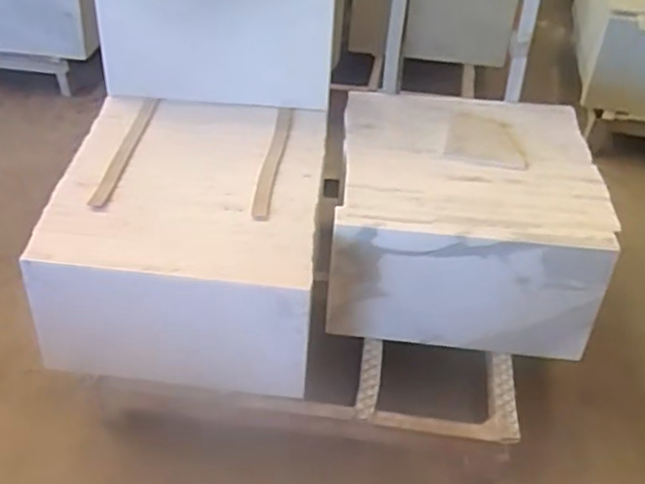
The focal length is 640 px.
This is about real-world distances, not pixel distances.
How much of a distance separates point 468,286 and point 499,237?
132 millimetres

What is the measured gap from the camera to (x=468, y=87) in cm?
265.9

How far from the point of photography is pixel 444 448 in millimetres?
1444

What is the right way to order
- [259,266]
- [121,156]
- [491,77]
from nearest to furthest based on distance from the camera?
1. [259,266]
2. [121,156]
3. [491,77]

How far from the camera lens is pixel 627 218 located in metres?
2.105

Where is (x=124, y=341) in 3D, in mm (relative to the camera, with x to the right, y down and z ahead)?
(-458, 231, 1438)

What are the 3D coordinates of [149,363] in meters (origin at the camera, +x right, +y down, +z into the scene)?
(-0.406, 0.286, 1.460)

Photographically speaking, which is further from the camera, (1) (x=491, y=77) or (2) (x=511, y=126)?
(1) (x=491, y=77)

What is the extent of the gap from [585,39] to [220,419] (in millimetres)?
2019

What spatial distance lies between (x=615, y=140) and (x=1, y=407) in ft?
7.407

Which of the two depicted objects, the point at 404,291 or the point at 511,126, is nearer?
the point at 404,291

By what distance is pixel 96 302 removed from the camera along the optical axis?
1.397 m

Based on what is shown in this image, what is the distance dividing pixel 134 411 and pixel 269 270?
53.8 centimetres

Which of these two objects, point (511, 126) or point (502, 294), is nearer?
point (502, 294)

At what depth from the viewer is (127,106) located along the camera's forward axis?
1.813 meters

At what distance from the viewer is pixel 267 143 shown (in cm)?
169.0

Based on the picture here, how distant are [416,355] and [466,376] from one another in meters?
0.127

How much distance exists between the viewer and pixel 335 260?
147.5cm

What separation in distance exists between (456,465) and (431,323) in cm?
33.4

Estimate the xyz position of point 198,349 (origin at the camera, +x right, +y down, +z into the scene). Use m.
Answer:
(-0.284, 0.247, 1.428)

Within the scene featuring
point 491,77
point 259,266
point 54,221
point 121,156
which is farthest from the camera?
point 491,77

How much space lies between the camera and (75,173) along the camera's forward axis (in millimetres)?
1603

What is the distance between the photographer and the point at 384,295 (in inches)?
58.73
